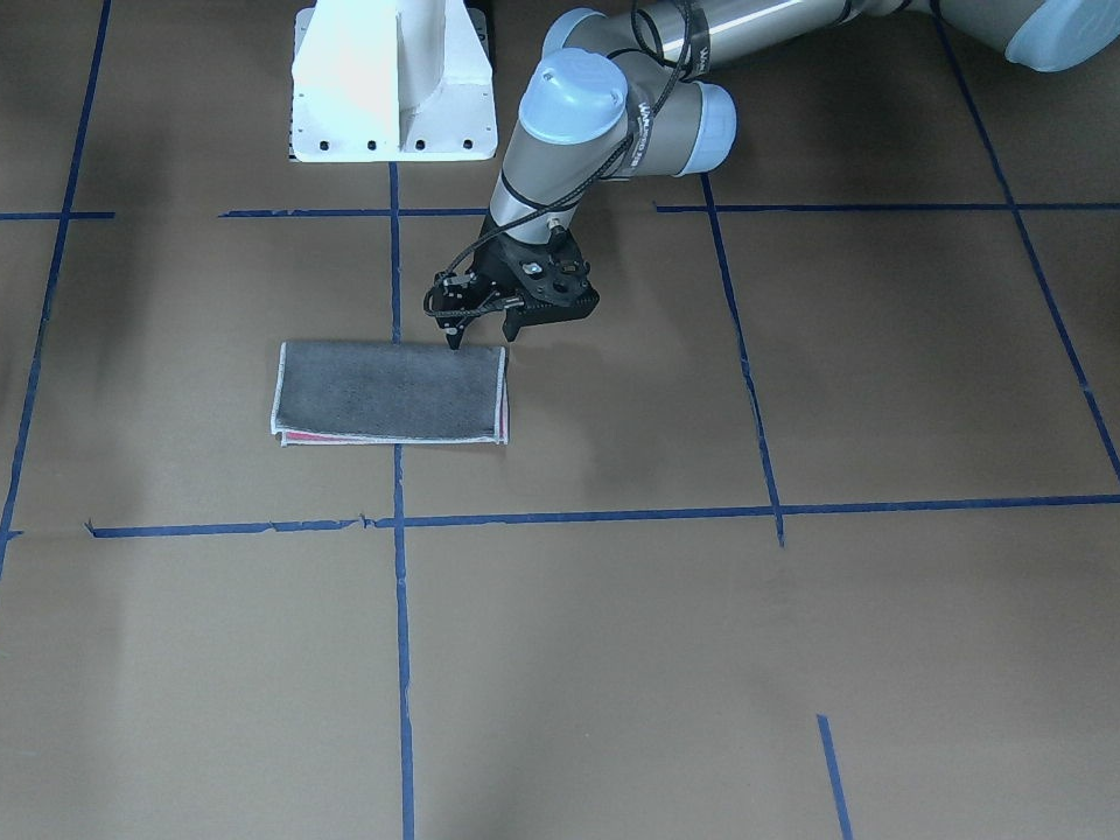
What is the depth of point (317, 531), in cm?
82.4
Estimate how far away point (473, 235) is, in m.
0.98
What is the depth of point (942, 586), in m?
0.83
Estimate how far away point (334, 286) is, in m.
0.95
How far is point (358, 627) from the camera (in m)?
0.79
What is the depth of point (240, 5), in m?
1.13
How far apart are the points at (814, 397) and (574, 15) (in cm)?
48.8
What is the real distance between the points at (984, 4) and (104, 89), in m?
1.00
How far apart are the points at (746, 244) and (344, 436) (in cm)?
55.5
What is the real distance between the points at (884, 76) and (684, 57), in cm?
56.8
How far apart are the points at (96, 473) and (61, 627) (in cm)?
15.8
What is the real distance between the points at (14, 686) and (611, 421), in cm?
65.0
